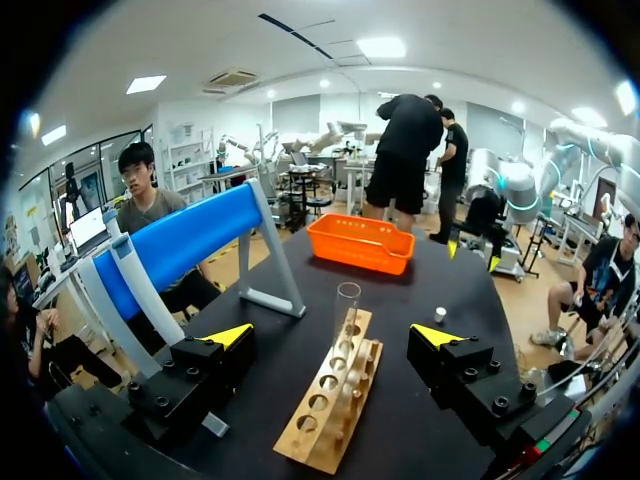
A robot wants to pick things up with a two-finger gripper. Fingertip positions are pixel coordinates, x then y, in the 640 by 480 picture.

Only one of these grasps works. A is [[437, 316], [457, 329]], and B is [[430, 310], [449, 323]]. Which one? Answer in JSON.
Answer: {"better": "B", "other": "finger_hits_object"}

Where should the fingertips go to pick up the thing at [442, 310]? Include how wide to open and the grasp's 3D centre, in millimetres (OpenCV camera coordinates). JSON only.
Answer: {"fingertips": [[427, 316], [448, 319]], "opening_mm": 49, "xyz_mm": [231, 145, 394]}

